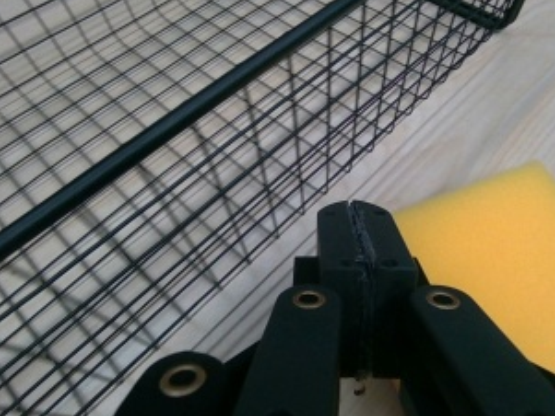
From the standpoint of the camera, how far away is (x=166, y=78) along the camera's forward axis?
0.196m

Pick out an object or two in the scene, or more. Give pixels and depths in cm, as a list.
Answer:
- yellow sponge (533, 264): 13.2 cm

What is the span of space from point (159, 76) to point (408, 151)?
0.401 feet

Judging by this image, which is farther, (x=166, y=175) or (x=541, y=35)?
(x=541, y=35)

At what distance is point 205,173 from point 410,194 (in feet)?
0.263

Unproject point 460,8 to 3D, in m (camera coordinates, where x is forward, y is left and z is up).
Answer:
(0.201, -0.096, 0.105)

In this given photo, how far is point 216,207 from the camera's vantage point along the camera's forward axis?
0.157 meters

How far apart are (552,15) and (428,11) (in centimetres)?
6.3

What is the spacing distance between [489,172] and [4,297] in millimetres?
185

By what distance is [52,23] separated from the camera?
226 mm

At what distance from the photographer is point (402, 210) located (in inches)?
5.85

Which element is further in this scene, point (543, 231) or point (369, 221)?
point (543, 231)

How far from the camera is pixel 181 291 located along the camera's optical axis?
0.140 meters

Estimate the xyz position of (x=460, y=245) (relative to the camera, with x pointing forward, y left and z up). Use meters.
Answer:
(0.139, -0.066, -0.014)

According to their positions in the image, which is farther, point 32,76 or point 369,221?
point 32,76

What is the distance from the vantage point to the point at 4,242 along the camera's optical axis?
0.064 meters

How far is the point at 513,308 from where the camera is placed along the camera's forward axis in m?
0.126

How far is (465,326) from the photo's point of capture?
0.061 meters
